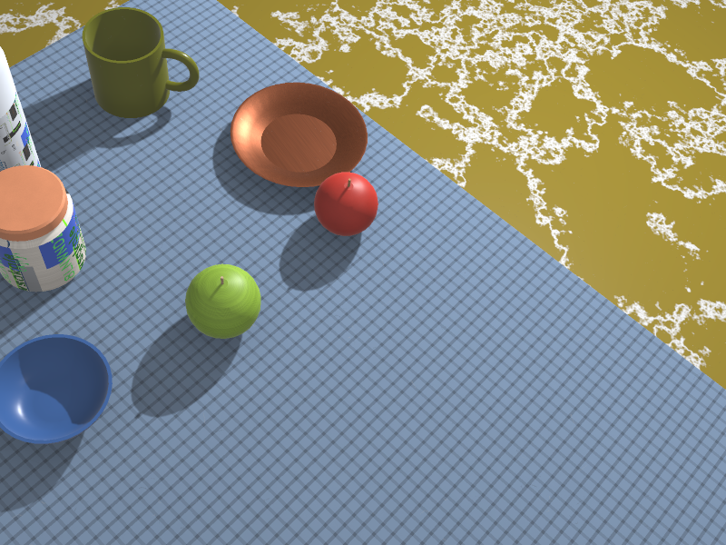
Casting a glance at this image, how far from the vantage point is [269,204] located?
2.974ft

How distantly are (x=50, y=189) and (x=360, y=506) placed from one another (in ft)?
1.26

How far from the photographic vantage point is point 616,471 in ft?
2.59

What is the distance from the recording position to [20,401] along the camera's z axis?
760 mm

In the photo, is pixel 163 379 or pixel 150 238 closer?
pixel 163 379

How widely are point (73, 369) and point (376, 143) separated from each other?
0.40 m

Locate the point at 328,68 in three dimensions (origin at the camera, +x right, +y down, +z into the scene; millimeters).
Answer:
(-78, -469, 2028)

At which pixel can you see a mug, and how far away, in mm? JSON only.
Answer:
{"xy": [135, 77], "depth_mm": 901}

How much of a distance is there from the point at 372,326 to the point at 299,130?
249 mm

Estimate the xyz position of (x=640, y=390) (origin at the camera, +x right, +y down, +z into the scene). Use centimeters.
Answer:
(26.3, 11.2, 83.7)

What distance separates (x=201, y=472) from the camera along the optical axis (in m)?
0.75

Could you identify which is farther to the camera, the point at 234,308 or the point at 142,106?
the point at 142,106

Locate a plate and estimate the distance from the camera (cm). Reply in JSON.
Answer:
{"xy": [299, 133], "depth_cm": 95.6}

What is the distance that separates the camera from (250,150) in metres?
0.93

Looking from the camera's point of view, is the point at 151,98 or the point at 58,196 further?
the point at 151,98

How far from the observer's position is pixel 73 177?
0.90m

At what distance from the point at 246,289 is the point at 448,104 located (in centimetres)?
132.2

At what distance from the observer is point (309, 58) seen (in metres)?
2.04

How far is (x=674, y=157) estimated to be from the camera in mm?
1992
